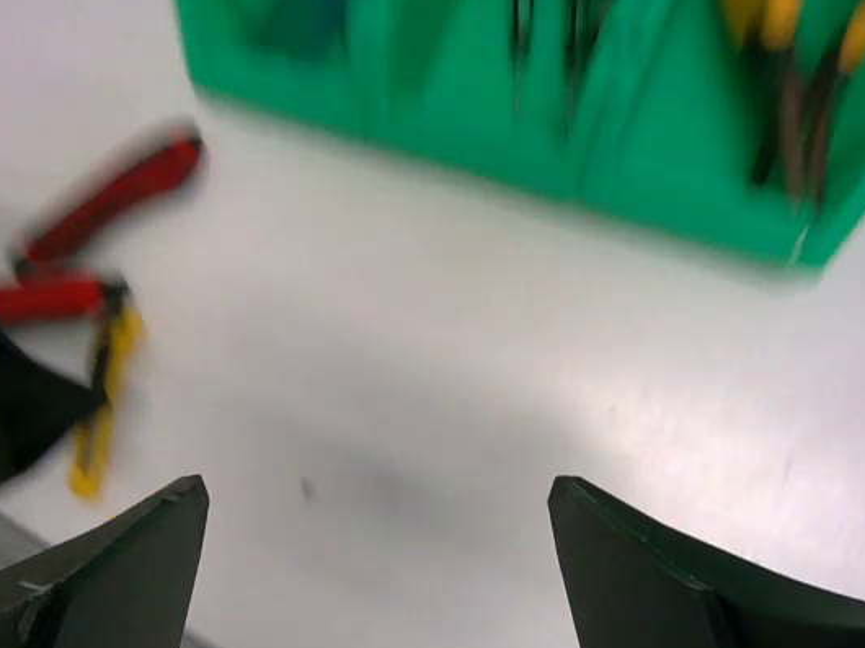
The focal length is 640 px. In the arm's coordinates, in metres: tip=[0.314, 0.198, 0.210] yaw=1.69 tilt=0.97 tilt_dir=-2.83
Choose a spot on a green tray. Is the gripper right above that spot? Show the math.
Green tray: pixel (655, 149)
Where the gripper would land: (482, 470)
Error right in the image ≈ 0.094 m
Error up in the image ≈ 0.160 m
Image right, in the arm's axes = (cos(yaw), sin(yaw)) = (cos(1.69), sin(1.69)) = (-0.119, 0.993)
Image up, in the arm's axes = (-sin(yaw), cos(yaw)) = (-0.993, -0.119)
Move = error right · image right + error up · image up = 0.094 · (-0.119, 0.993) + 0.160 · (-0.993, -0.119) = (-0.170, 0.074) m
Target = tip + move = (0.314, 0.198) + (-0.170, 0.074) = (0.144, 0.272) m
Length of the move = √((-0.170)² + 0.074²) = 0.185 m
Lined up (within 0.02 m)? 0.185 ≥ 0.02, so no
